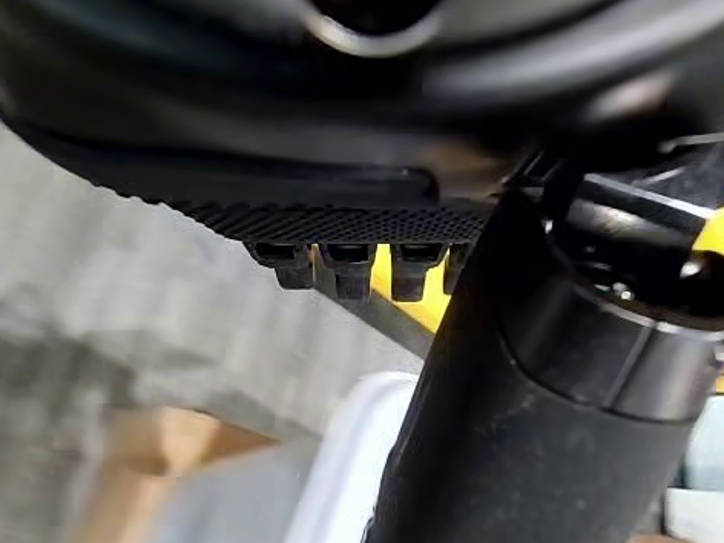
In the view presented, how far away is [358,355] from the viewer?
35.71 inches

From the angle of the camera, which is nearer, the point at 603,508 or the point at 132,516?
the point at 603,508

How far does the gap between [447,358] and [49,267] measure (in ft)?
2.156

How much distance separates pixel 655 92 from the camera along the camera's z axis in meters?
0.049

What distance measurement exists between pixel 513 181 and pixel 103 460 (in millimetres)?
564

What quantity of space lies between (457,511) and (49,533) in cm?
63.5

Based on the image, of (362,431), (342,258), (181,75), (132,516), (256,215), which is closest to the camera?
(181,75)

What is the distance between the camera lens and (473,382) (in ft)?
0.207

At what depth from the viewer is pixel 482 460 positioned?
63mm

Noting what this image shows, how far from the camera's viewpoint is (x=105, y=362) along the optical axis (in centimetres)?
60.9

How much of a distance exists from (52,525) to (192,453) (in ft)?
0.719

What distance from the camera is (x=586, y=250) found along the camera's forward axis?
2.42 inches

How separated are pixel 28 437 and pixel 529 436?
0.645 metres

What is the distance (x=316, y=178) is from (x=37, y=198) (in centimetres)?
67.3

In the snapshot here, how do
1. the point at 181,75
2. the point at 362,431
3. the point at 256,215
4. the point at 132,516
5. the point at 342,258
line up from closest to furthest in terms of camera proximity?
the point at 181,75 < the point at 256,215 < the point at 342,258 < the point at 362,431 < the point at 132,516

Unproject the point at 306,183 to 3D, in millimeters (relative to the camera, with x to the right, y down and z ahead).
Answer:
(-7, -11, 63)

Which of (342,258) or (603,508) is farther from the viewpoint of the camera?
(342,258)

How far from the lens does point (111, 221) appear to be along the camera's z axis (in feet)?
2.158

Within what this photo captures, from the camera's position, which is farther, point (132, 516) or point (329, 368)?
point (329, 368)

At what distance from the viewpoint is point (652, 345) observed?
5.2 centimetres

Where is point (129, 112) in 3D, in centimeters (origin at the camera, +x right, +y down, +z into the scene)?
(-2.6, -1.7, 5.6)

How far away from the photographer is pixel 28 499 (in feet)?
1.701

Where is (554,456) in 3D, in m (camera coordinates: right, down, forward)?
(0.026, 0.025, 0.059)
